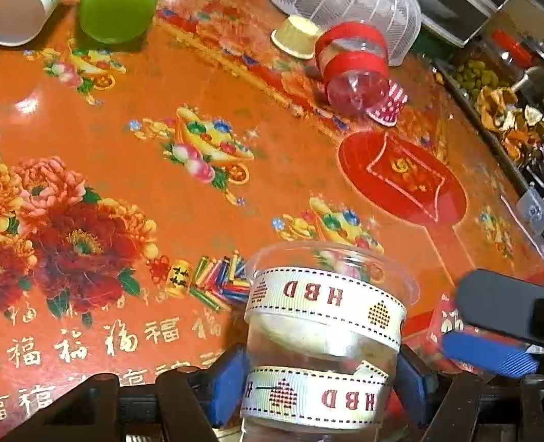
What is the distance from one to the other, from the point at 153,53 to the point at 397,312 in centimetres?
25.6

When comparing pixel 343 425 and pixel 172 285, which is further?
pixel 172 285

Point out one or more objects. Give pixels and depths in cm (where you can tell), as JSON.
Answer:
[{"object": "orange floral table", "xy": [113, 148], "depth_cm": 20.2}, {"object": "clear plastic cup", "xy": [326, 338]}]

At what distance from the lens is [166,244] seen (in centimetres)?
18.5

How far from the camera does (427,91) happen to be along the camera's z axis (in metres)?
0.494

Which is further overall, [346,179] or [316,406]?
[346,179]

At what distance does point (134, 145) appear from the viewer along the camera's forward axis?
0.689 ft

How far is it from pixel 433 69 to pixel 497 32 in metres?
0.130

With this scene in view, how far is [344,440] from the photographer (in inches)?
4.27

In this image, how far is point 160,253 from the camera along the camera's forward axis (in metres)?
0.181

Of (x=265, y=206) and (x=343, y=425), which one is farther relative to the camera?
(x=265, y=206)

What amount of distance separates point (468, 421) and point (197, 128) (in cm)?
22.1

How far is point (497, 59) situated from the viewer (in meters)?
0.489

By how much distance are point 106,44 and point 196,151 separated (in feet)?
0.414

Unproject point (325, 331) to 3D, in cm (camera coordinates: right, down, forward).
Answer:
(1.7, 3.5, 11.6)

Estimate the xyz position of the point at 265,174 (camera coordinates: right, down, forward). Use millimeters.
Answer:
(-4, -30, 243)

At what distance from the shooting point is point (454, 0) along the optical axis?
1.704 ft

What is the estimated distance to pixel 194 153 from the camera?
22.7 cm
